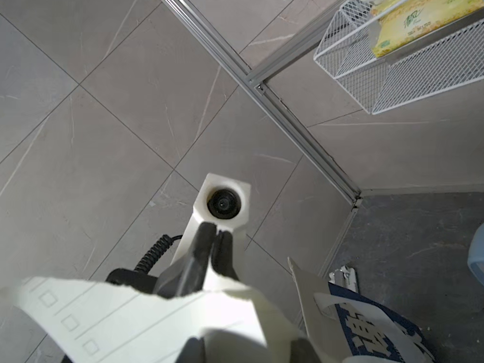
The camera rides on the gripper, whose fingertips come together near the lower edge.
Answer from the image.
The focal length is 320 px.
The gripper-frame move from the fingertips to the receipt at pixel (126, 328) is 3.5 centimeters left, 1.0 centimeters up and 0.1 centimeters back.
